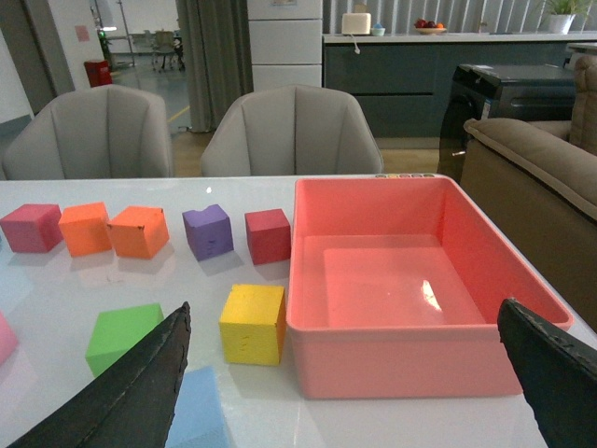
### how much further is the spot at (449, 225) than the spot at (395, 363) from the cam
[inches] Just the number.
9.4

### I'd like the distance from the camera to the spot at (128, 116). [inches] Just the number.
41.7

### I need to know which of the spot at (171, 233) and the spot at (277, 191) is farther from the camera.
spot at (277, 191)

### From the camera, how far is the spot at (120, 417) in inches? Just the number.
2.7

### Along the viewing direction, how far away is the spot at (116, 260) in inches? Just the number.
23.1

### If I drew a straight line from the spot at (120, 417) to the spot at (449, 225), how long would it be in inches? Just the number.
22.4

